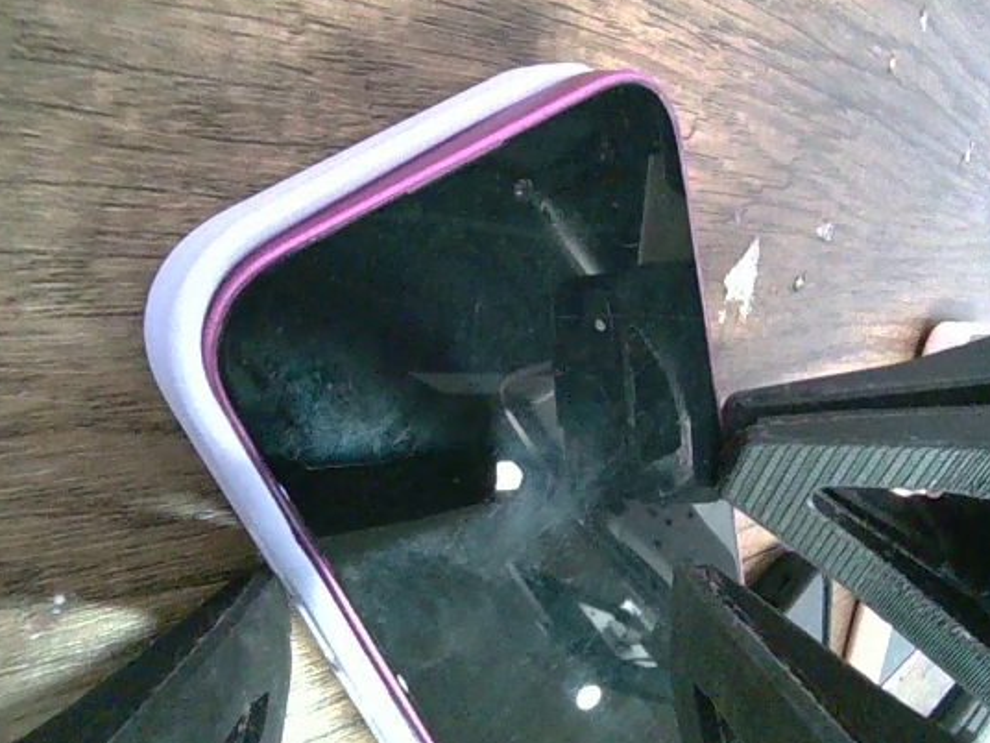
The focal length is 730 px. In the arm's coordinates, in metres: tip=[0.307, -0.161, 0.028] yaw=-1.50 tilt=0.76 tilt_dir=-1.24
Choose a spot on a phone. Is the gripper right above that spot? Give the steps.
Phone: pixel (396, 342)
Going straight down, the gripper lands at: (453, 595)
Offset right in the picture: about -0.007 m
Offset up in the picture: about 0.037 m
Picture right, in the arm's axes = (cos(yaw), sin(yaw)) = (cos(-1.50), sin(-1.50)) = (0.071, -0.997)
Picture up, in the arm's axes = (-sin(yaw), cos(yaw)) = (0.997, 0.071)
Move = offset right * picture right + offset up * picture up = -0.007 * (0.071, -0.997) + 0.037 * (0.997, 0.071) = (0.036, 0.010) m
Goal = tip + move = (0.307, -0.161) + (0.036, 0.010) = (0.343, -0.151) m
Length of the move = sqrt(0.036^2 + 0.010^2) = 0.037 m
Lined up (within 0.02 m)? 0.037 >= 0.02, so no
